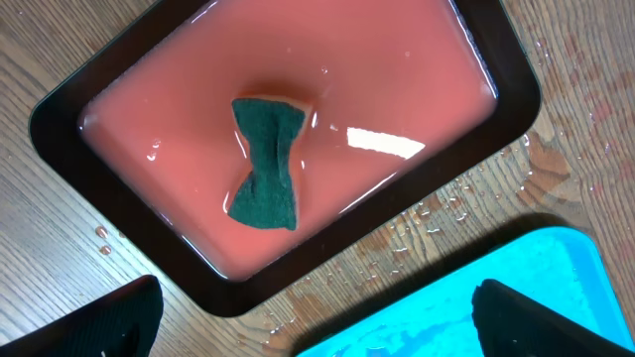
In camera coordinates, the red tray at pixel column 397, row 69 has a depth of 22 centimetres.
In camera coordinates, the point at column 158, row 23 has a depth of 18 centimetres.
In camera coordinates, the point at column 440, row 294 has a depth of 29 centimetres.
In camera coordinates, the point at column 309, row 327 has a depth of 30 centimetres.
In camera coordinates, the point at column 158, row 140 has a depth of 23 centimetres.
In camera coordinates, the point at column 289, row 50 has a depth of 21 centimetres.
